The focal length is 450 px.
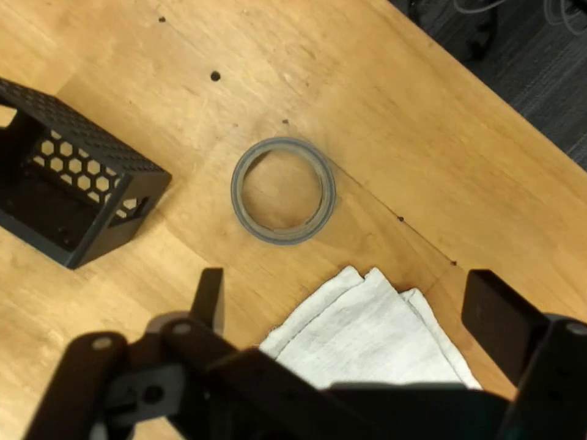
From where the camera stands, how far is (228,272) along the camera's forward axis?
0.439 metres

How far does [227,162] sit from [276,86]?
84 millimetres

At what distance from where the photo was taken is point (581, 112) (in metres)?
1.383

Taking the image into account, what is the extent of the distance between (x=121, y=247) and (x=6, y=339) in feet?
0.505

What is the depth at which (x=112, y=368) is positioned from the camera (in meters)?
0.095

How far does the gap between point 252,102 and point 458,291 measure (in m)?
0.272

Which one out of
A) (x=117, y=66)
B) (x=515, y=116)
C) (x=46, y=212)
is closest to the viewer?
(x=46, y=212)

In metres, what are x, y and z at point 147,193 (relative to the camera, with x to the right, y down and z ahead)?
(-0.124, -0.023, 0.373)

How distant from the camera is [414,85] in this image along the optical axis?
1.399 ft

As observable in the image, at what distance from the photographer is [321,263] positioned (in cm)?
44.3

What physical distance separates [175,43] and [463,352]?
1.341 feet

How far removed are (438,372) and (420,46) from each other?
308 mm

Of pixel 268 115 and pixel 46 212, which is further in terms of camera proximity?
pixel 268 115

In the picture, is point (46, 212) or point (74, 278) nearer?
point (46, 212)

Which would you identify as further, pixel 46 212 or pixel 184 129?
pixel 184 129

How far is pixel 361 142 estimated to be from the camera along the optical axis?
1.412 ft

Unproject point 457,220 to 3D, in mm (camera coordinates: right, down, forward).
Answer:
(157, 1, 445)

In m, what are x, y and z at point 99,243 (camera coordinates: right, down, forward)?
(-0.141, 0.017, 0.317)

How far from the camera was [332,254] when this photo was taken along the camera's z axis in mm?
443

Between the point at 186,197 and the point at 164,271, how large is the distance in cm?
7.7

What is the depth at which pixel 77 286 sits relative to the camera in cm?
43.2

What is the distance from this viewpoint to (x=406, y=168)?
0.436 meters

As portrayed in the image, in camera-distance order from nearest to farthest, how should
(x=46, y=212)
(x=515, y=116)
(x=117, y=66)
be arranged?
(x=46, y=212), (x=117, y=66), (x=515, y=116)
